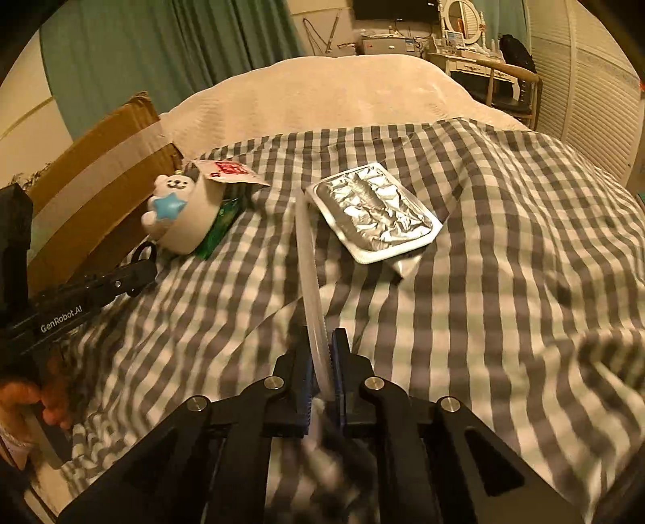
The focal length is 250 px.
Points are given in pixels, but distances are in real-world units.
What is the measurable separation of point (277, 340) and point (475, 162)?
175 mm

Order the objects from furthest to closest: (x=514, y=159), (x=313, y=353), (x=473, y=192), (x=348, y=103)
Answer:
(x=348, y=103)
(x=514, y=159)
(x=473, y=192)
(x=313, y=353)

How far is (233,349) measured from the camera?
5.24 inches

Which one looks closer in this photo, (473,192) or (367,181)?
(473,192)

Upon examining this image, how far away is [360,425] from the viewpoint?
6.6cm

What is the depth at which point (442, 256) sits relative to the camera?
12.4cm

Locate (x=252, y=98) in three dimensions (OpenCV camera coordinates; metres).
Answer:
(-0.123, -0.301, 0.348)

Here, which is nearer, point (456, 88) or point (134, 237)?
point (134, 237)

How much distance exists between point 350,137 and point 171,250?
8.18 inches

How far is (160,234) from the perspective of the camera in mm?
172

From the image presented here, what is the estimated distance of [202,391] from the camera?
0.113 meters

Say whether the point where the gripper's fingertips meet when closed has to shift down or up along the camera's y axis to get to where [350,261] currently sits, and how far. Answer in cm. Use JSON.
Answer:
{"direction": "up", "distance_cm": 4.2}

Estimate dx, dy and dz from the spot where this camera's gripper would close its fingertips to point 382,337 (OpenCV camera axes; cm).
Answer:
(2.9, -0.3, -1.1)

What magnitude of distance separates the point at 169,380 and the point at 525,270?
0.216 metres

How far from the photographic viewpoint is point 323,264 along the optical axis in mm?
160

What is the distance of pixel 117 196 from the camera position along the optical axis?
0.179 m

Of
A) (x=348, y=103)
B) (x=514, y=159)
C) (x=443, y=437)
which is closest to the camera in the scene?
(x=443, y=437)

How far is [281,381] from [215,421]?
2.8 centimetres

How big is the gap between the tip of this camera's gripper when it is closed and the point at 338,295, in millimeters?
27

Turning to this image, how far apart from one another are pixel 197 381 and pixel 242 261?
91mm

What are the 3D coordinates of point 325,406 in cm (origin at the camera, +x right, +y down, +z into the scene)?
(0.1, 6.0, 9.8)

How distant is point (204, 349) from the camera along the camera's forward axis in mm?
134

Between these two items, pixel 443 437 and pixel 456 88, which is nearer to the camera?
pixel 443 437

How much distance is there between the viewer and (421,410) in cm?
6.8

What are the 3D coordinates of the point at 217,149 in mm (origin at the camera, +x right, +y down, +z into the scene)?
(-137, -158, 278)

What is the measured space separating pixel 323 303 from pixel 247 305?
0.050m

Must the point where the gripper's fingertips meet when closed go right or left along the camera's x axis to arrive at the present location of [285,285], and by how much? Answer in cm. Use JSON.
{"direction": "left", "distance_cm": 2.5}
